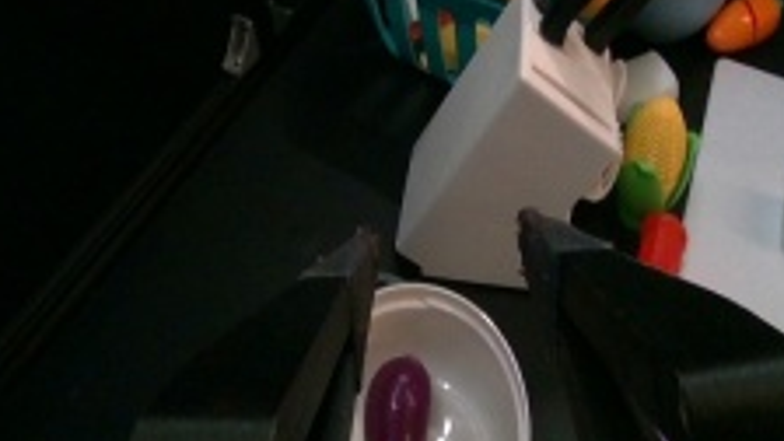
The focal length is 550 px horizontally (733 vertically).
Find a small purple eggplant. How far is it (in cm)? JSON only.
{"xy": [397, 397], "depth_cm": 27.9}
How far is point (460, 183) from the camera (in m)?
0.312
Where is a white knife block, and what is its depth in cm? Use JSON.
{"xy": [530, 120], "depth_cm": 27.7}
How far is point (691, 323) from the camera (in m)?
0.084
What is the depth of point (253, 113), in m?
0.453
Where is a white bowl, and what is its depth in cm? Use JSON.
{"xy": [481, 432], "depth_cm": 29.4}
